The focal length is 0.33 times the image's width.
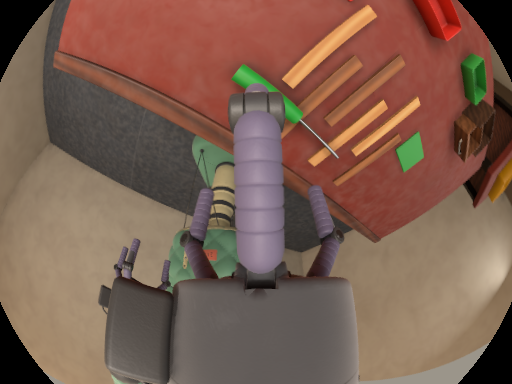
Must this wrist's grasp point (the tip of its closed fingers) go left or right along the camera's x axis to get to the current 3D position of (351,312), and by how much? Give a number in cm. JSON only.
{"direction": "right", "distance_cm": 2.9}

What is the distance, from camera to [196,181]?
149.6 centimetres

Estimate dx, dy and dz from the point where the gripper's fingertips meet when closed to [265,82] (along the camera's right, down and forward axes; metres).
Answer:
(0.013, -0.161, 0.106)

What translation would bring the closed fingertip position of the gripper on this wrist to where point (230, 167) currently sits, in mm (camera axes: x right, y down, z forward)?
(-165, -134, 916)

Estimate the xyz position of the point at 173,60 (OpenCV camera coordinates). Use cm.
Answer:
(-15.1, -24.0, 21.4)

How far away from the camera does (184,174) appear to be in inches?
56.11

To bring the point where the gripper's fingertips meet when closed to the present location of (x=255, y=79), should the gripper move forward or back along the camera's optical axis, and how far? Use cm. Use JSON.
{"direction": "forward", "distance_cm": 9.8}

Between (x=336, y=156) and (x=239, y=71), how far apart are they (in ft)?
0.885

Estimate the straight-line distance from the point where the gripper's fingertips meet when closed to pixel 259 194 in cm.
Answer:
9.3

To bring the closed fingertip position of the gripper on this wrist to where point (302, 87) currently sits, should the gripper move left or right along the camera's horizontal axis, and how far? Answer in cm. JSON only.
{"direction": "right", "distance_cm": 8.4}

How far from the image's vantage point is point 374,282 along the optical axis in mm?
1618

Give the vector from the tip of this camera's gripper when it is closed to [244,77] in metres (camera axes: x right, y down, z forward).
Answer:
(-0.021, -0.162, 0.094)

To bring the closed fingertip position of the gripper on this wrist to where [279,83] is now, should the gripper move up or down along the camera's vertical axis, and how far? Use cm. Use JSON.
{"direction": "up", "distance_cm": 17.8}

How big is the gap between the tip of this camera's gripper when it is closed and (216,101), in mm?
235

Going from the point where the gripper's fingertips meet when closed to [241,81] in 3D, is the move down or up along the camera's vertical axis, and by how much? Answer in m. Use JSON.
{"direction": "up", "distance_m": 0.159}

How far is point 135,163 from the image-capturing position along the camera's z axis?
4.259 ft

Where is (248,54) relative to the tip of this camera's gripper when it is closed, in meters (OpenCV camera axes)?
(-0.016, -0.214, 0.088)

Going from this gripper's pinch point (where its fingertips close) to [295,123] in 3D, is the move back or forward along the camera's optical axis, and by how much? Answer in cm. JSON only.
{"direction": "forward", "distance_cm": 18.6}

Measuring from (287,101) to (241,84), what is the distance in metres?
0.084
